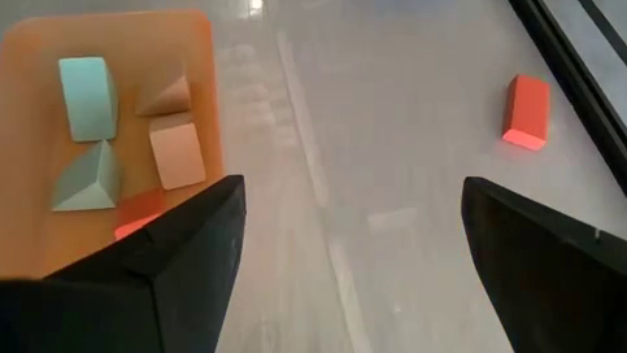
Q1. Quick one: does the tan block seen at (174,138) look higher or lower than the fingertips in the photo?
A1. higher

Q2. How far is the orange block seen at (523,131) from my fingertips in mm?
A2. approximately 272mm

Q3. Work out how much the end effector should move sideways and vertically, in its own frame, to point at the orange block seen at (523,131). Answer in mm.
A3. right by 157mm, then down by 61mm

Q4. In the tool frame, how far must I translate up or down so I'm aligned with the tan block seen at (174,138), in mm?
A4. down by 47mm

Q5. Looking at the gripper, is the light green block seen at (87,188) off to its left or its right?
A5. left

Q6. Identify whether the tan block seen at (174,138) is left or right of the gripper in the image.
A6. left

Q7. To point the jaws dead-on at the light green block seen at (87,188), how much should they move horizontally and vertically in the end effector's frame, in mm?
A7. left by 143mm, then down by 64mm

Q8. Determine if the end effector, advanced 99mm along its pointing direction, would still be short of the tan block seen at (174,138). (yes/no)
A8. yes

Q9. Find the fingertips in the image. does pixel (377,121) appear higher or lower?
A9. higher

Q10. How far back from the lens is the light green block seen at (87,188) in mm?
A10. approximately 251mm

